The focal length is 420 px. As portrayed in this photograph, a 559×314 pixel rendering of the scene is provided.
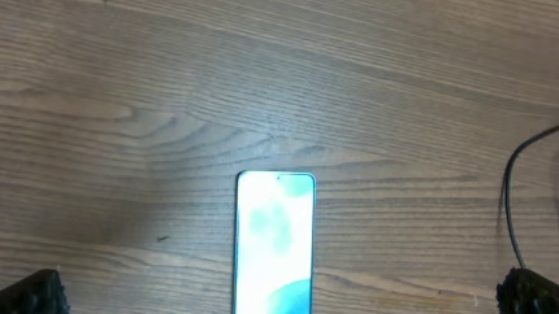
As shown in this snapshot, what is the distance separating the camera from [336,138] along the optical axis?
1.397ft

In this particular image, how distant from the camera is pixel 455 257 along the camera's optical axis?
1.519 feet

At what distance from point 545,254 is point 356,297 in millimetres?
244

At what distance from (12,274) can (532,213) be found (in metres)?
0.535

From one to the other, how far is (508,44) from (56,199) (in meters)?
0.503

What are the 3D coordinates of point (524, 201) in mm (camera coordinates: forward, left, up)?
(491, -282, -51)

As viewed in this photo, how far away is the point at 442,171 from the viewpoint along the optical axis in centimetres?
46.0

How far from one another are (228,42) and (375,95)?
0.160 meters

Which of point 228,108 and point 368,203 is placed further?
point 368,203

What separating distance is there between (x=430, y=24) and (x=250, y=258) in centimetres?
31.5

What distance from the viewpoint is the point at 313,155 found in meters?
0.418

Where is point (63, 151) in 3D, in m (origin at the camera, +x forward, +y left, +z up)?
(0.354, 0.184, 0.005)

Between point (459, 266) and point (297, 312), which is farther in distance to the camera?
point (459, 266)

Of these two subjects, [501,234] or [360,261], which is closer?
[360,261]

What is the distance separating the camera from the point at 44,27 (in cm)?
35.2

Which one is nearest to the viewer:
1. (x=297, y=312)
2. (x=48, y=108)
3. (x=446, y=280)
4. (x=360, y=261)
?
(x=48, y=108)

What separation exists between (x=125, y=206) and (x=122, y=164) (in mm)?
38

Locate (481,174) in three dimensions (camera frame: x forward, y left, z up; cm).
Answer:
(47.5, -22.5, -1.9)

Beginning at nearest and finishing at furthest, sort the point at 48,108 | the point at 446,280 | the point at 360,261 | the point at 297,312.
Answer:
the point at 48,108 < the point at 297,312 < the point at 360,261 < the point at 446,280

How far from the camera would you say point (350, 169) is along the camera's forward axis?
429mm

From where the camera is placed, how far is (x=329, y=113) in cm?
42.4

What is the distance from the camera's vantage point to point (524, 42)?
19.55 inches

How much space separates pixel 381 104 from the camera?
1.447ft
